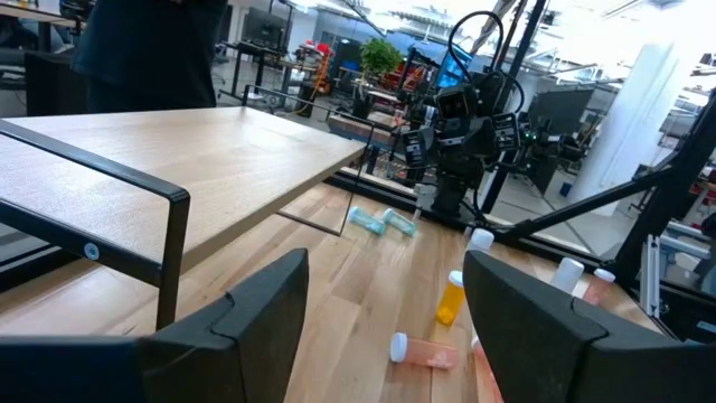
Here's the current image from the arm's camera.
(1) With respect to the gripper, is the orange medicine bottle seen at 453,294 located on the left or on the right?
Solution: right
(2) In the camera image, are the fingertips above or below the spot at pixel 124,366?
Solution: above
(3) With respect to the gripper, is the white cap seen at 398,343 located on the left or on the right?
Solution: right
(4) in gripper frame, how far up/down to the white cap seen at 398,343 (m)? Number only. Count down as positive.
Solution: 0.185
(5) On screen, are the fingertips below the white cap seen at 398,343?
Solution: no
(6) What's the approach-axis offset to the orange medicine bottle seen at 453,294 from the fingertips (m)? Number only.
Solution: 0.258
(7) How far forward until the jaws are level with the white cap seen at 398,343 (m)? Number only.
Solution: 0.181
